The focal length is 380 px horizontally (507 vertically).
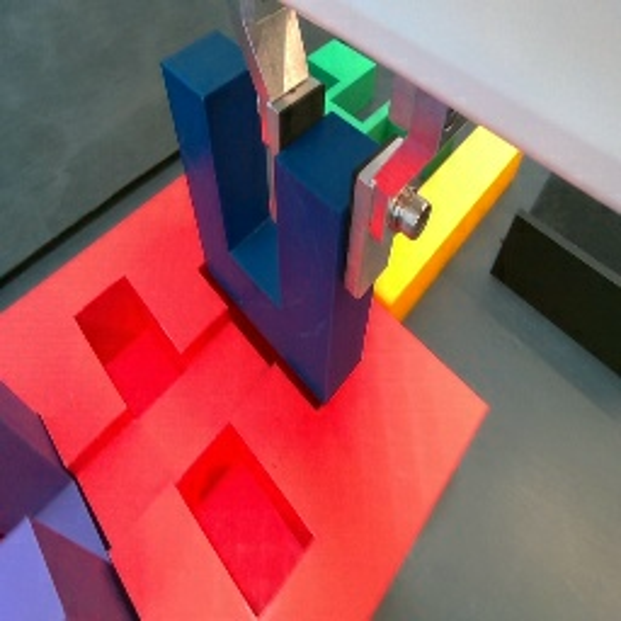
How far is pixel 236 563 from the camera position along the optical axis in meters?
0.202

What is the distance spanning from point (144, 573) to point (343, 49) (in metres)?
0.399

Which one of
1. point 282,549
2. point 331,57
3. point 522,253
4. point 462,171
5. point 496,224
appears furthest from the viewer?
point 331,57

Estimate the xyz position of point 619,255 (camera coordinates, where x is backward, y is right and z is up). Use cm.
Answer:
(-29.0, 24.4, 3.3)

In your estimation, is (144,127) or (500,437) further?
(144,127)

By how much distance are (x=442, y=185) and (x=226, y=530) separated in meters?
0.240

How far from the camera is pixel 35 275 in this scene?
12.18 inches

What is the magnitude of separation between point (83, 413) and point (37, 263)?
6.94 inches

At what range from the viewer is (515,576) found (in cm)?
20.8

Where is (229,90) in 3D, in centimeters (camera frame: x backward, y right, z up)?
(-16.2, -3.2, 7.2)

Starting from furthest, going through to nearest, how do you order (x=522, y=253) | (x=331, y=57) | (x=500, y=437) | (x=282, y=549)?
(x=331, y=57) > (x=522, y=253) > (x=500, y=437) > (x=282, y=549)

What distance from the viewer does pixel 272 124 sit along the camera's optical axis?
0.443ft

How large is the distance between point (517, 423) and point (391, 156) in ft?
0.650

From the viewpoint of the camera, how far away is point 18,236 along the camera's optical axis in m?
0.303

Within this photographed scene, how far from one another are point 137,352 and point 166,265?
5.5 cm

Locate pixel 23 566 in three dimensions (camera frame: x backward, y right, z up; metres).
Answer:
(-0.114, -0.085, -0.058)

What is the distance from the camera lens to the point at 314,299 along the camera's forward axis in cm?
16.3

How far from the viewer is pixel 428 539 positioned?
217 mm

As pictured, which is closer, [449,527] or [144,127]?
[449,527]

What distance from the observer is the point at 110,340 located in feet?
0.819

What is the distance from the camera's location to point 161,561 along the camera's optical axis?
0.164 metres

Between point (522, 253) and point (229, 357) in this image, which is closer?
point (229, 357)

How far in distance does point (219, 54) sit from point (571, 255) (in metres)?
0.237
